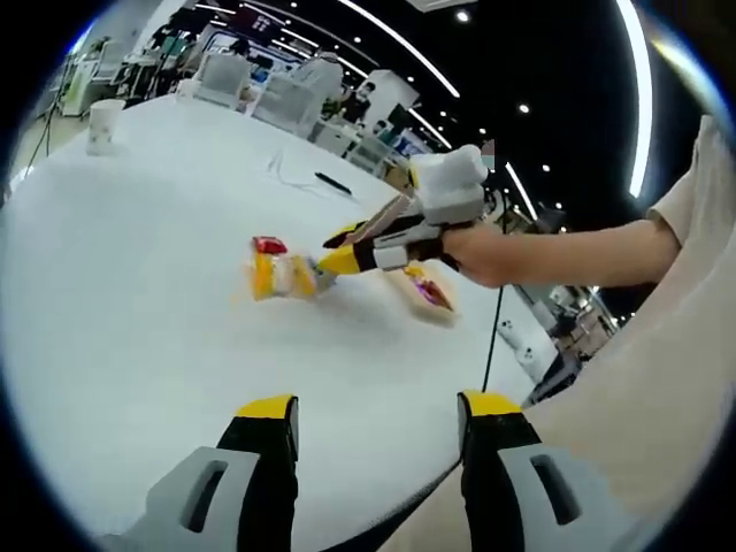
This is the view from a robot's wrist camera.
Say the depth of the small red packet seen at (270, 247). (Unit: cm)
roughly 28.0 centimetres
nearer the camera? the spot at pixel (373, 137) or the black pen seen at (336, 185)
the black pen seen at (336, 185)
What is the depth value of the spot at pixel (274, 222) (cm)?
roughly 34.2 centimetres
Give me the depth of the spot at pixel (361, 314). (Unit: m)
roughly 0.321 metres
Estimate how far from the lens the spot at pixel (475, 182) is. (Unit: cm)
roughly 20.5 centimetres
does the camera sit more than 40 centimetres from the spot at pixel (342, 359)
no
